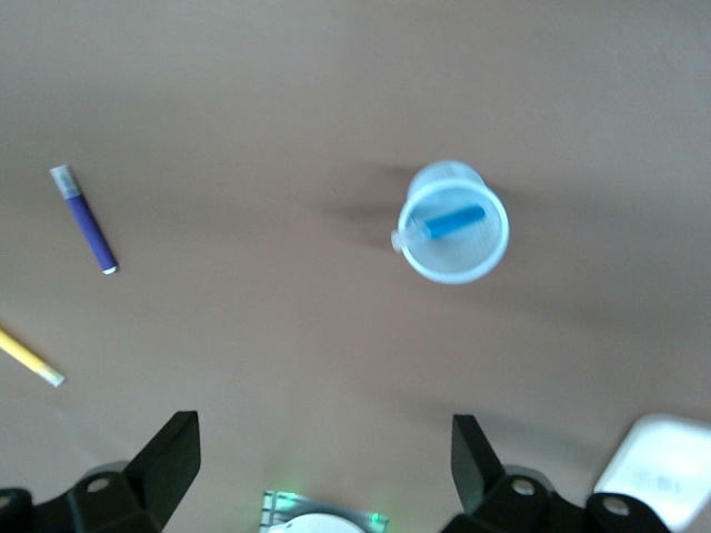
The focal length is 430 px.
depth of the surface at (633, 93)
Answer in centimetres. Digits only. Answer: 38.3
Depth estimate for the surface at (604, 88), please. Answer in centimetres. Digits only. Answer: 38.4
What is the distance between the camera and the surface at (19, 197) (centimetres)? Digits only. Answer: 50.7
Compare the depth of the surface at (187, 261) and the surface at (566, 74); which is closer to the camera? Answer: surface at (566, 74)
